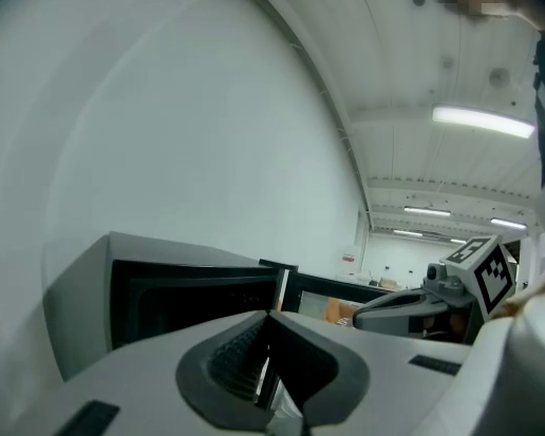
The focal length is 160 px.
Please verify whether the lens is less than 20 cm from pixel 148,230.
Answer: No.
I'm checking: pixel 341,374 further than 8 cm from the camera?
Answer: No.
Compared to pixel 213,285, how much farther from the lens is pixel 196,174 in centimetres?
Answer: 31.2 cm.
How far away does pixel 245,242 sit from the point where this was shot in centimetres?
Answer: 77.4 cm.
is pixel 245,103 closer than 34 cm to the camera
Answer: No.
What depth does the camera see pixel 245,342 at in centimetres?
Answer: 6.8 cm.
